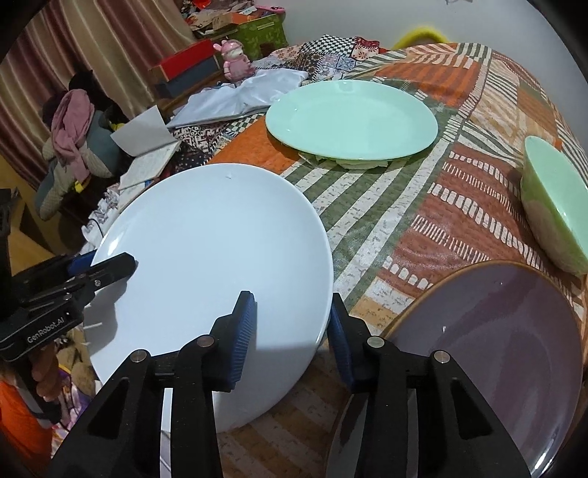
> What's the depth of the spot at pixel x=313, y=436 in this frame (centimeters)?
Close to 8.1 centimeters.
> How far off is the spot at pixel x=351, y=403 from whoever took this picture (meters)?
The depth is 0.084 meters.
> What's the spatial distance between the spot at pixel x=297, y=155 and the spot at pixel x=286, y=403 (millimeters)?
186 millimeters or so.
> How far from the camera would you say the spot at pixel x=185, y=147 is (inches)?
21.4 inches.
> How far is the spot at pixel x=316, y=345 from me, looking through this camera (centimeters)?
9.6 centimeters.
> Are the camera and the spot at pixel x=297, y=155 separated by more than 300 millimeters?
no
